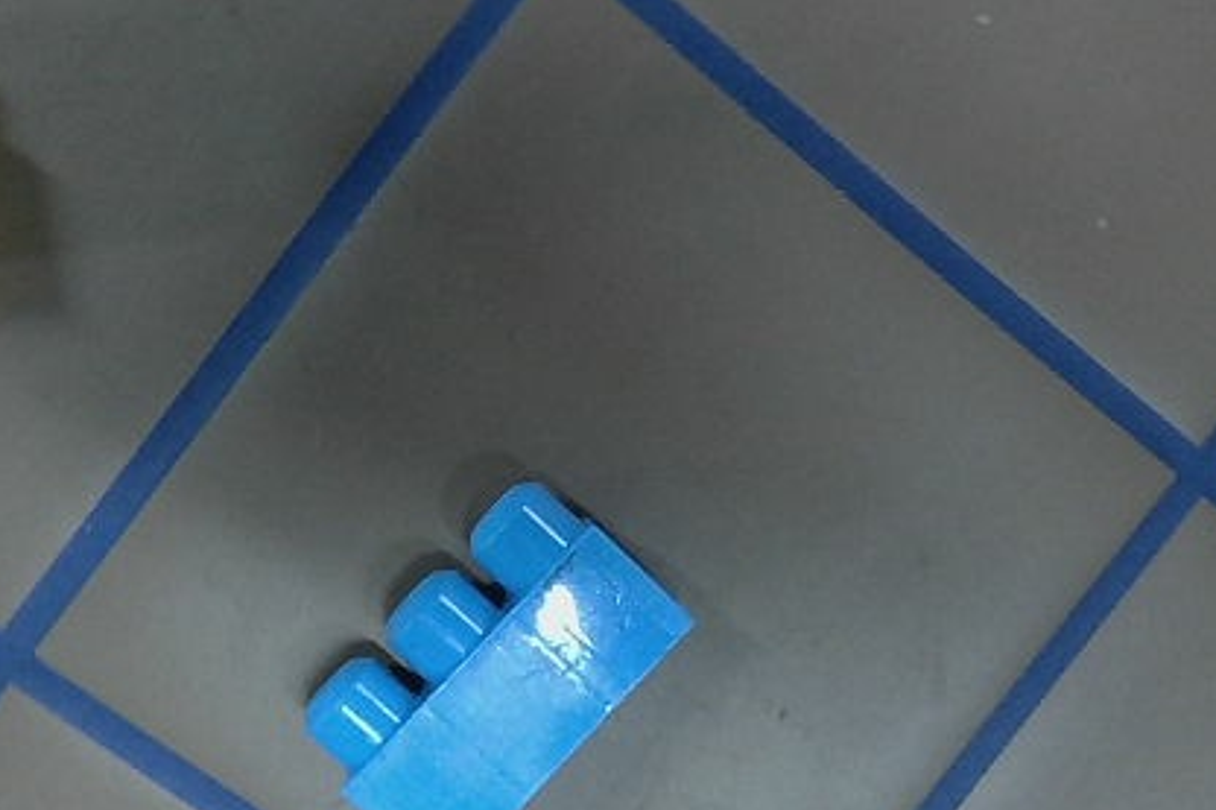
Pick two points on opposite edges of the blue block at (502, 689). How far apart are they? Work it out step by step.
Real span ≈ 5.8 cm
Opposite edges: (408, 600), (569, 753)
Apparent span = √((569 − 408)² + (753 − 600)²) = 222 px
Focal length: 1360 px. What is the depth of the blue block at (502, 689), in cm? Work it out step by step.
Depth = focal length × real span ÷ apparent span = 1360 × 5.8 ÷ 222 = 35.5 cm
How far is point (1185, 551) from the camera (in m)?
0.40
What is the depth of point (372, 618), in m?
0.37
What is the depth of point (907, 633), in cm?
39.0
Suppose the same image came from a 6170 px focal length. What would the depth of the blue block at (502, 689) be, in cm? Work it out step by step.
Depth = focal length × real span ÷ apparent span = 6170 × 5.8 ÷ 222 = 161.2 cm
